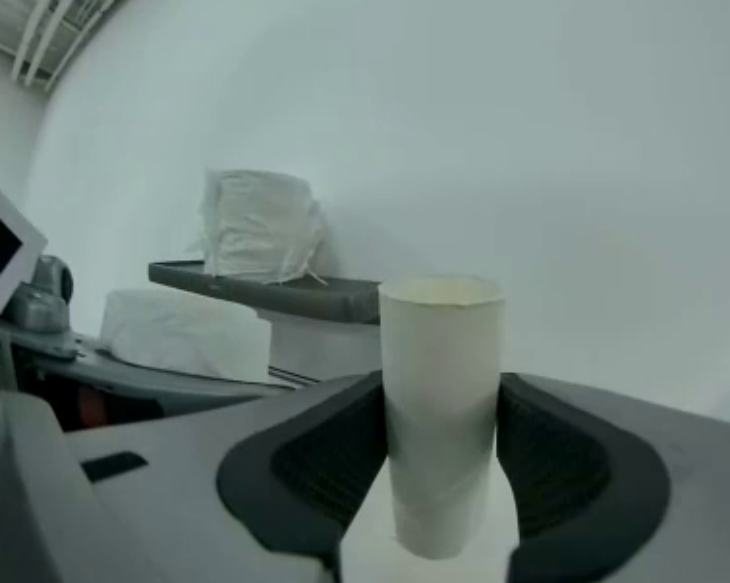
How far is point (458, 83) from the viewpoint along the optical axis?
0.236 metres

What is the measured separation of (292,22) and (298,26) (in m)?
0.020

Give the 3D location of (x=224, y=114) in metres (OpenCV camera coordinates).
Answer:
(-0.229, -0.254, 0.392)

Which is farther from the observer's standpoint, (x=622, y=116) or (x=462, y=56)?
(x=462, y=56)

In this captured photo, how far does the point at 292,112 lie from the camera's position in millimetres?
332

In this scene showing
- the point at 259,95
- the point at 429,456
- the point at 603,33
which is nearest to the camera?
the point at 429,456

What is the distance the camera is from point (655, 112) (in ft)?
0.492

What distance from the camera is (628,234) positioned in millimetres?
182

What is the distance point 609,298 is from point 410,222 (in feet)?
0.649

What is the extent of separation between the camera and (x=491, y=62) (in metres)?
0.218

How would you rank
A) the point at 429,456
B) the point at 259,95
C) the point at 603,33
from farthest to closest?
1. the point at 259,95
2. the point at 603,33
3. the point at 429,456

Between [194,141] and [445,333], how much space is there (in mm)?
522

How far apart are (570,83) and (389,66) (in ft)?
0.666

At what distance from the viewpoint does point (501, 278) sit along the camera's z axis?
0.787ft

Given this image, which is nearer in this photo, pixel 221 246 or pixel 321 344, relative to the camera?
pixel 221 246

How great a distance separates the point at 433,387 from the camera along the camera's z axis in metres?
0.099

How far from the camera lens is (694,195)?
14.6 cm

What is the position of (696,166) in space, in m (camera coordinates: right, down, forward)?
(0.298, -0.099, 0.140)

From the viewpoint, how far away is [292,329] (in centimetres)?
35.7

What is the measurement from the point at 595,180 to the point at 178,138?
623 millimetres

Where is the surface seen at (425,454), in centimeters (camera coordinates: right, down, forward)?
(2.1, 6.5, 11.1)

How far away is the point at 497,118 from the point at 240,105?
0.368 meters

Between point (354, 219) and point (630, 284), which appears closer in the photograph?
point (630, 284)
